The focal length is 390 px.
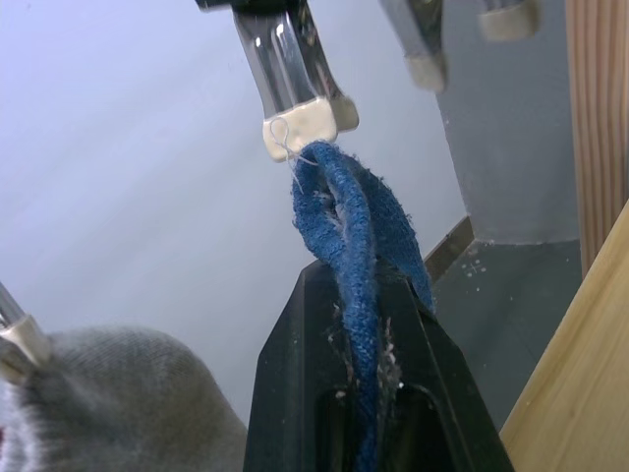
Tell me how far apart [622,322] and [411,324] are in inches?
9.21

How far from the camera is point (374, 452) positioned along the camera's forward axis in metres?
0.061

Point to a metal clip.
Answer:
[290, 79]

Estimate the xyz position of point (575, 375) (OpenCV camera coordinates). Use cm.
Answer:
(14.9, 7.9, 21.6)

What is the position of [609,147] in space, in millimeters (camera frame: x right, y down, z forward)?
(297, -87, 380)

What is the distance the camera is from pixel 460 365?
6.0 cm

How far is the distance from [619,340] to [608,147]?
249 mm

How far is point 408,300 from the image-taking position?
0.219 ft

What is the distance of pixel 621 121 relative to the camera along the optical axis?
378mm

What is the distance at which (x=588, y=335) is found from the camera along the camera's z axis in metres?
0.227

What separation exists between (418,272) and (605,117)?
42.2 cm

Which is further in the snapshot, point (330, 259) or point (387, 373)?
point (330, 259)

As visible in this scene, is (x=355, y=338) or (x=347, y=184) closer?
(x=355, y=338)

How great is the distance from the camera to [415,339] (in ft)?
0.199

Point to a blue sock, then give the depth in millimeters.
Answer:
(355,242), 77 millimeters

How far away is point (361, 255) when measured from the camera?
7.4 centimetres

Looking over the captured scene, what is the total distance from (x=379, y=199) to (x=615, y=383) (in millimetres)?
202

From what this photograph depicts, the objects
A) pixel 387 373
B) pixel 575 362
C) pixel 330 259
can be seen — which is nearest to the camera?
pixel 387 373

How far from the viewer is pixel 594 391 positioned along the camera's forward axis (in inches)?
8.09
